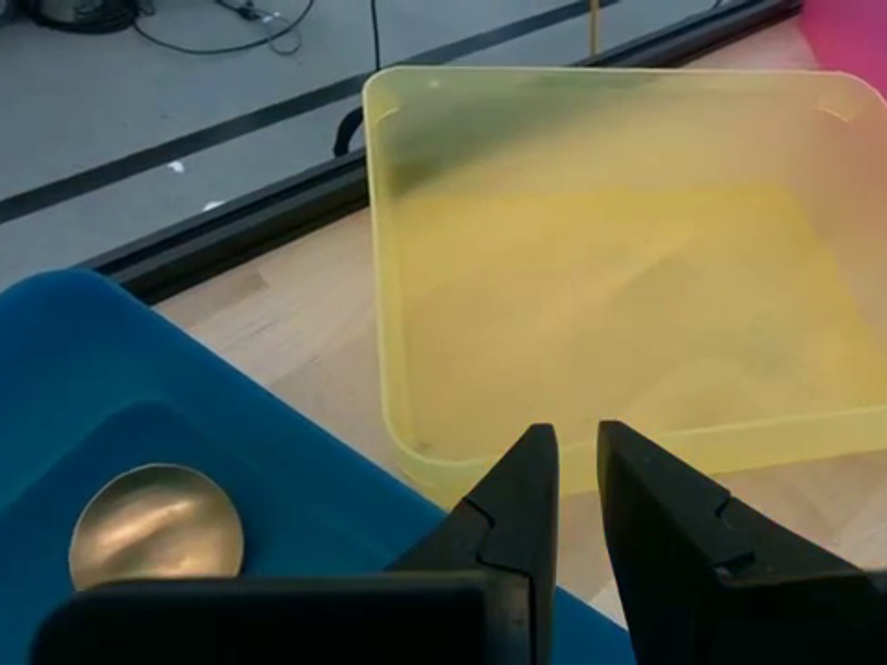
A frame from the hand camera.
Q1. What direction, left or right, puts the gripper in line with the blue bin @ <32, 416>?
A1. Pretty sure it's left.

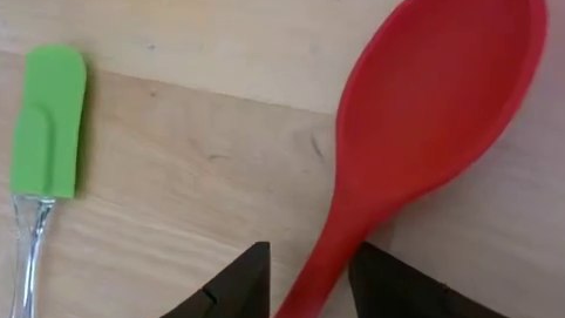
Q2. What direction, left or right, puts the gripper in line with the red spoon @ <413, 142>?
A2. Pretty sure it's right.

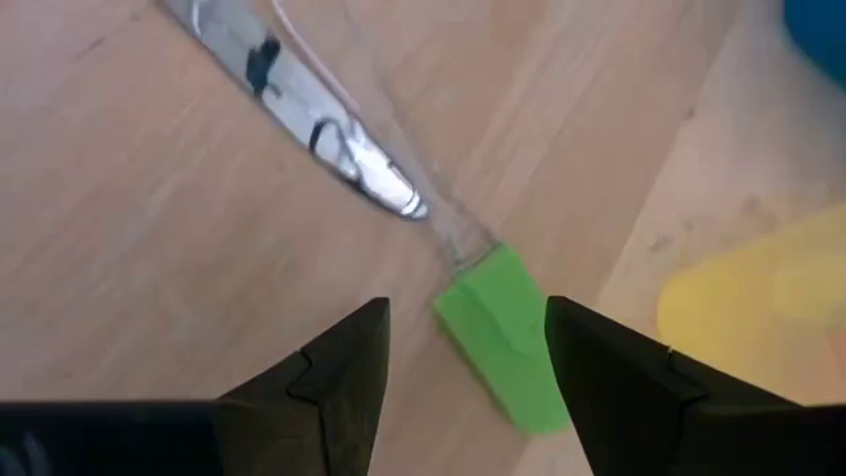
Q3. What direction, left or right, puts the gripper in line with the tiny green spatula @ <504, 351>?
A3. Pretty sure it's right.

